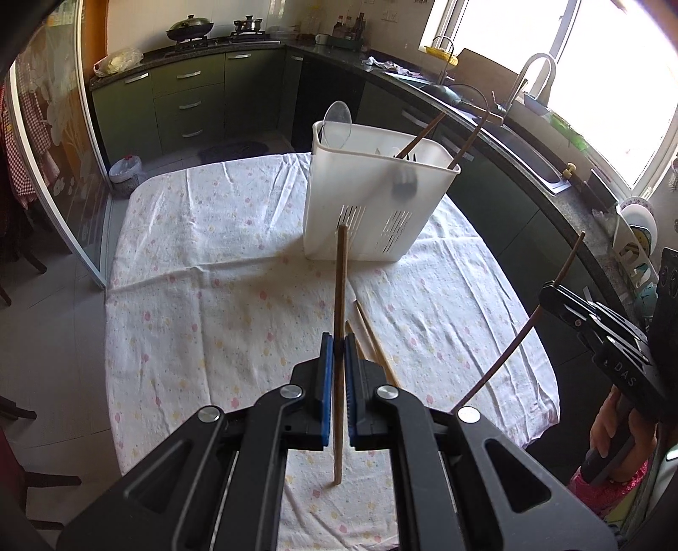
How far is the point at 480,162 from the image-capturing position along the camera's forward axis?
611mm

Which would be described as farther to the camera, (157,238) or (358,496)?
(157,238)

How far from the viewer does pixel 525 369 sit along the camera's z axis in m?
0.29

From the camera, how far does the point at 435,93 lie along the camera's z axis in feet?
2.61

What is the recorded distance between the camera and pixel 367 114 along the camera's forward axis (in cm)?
92.5

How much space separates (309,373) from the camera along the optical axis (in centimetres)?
9.2

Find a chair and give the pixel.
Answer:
(17, 479)

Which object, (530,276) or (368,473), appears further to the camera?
(530,276)

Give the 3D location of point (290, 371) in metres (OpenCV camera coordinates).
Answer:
(-0.046, 0.093, 0.246)

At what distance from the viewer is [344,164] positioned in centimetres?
20.7

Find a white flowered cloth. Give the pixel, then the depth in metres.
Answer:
(212, 304), 0.266 metres

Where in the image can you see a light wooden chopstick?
(340, 296)

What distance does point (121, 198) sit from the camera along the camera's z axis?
1207 mm

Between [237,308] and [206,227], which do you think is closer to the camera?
[237,308]

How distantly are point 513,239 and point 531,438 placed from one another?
0.55m

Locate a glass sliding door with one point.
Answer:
(51, 170)

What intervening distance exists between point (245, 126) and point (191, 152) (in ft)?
1.43

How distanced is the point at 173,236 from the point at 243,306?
15.3 centimetres

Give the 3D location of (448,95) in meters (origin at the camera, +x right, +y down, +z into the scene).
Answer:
(0.441, -0.720, 0.775)

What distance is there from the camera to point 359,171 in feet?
0.70

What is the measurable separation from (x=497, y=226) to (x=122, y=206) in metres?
1.91

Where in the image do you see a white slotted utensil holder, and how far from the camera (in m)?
(373, 200), 0.247 m
